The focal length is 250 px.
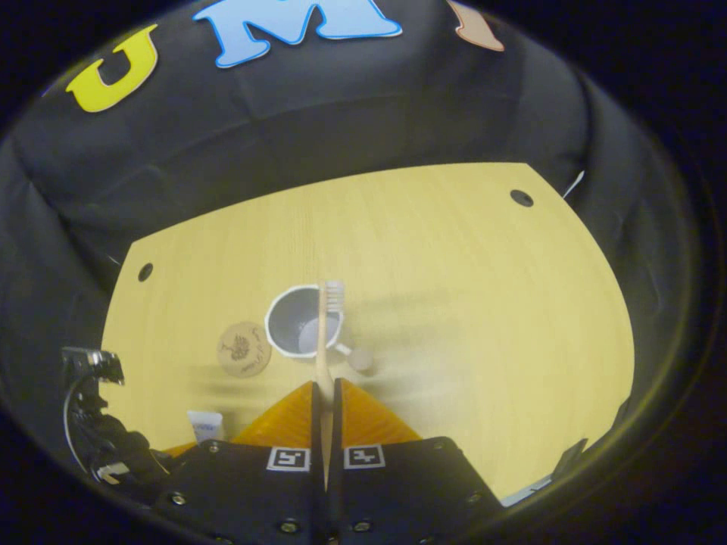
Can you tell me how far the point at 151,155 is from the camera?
12.94 inches

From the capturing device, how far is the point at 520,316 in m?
0.30

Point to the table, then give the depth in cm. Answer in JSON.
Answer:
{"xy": [485, 302], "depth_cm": 32.4}

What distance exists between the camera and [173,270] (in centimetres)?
40.8

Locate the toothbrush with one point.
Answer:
[322,348]

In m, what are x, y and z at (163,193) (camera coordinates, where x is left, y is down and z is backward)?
(0.492, -0.238, -0.431)

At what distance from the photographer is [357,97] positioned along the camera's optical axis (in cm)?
36.1

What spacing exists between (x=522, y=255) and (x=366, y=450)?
42.0 cm

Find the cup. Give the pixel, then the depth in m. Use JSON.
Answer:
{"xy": [295, 333], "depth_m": 0.280}

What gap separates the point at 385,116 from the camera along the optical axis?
412 millimetres

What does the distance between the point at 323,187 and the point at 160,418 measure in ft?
2.09

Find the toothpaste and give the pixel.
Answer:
(206, 425)

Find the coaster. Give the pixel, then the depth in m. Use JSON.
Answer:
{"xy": [244, 349], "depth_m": 0.305}

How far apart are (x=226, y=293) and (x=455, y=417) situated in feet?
1.34

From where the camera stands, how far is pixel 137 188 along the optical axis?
1.246 ft

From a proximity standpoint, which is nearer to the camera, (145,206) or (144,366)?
(144,366)

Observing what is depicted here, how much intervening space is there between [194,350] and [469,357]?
0.42 meters

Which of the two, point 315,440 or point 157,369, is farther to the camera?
point 157,369

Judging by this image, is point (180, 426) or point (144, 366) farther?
point (144, 366)

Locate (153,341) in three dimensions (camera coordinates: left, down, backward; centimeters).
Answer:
(38.8, 14.9, -31.2)

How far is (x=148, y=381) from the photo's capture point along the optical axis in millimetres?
266

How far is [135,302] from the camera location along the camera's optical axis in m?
0.36
